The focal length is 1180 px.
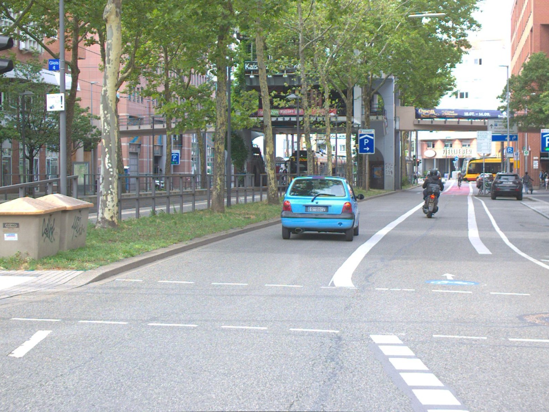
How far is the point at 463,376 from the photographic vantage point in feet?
29.5

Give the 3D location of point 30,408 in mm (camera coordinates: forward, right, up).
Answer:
(7515, -1565, -1287)

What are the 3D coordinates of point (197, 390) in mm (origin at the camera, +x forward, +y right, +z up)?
(8202, -535, -1279)

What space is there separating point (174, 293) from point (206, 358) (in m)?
4.73

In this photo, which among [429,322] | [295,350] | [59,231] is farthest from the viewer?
[59,231]

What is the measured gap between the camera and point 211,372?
29.0 ft

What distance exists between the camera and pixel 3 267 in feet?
54.7

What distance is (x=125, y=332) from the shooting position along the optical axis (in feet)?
36.5

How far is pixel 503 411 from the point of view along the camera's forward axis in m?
7.65

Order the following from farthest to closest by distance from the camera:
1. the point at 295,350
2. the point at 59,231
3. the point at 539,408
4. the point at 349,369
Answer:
1. the point at 59,231
2. the point at 295,350
3. the point at 349,369
4. the point at 539,408

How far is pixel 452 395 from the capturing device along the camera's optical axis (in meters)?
8.25

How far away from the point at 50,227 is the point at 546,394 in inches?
405

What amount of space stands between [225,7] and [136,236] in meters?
13.4

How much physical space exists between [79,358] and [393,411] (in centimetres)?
304

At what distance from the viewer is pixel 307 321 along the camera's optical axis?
1205 centimetres

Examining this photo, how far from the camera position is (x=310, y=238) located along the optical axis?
84.3 ft

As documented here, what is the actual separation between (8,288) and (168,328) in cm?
364

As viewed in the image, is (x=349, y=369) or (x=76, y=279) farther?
(x=76, y=279)

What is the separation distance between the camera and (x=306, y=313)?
12695mm

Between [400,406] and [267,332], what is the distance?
3449 millimetres

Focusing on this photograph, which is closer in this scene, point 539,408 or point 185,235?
point 539,408

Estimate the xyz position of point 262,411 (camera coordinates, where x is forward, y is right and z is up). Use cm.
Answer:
(750, -8, -130)

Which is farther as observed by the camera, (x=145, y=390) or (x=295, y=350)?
(x=295, y=350)
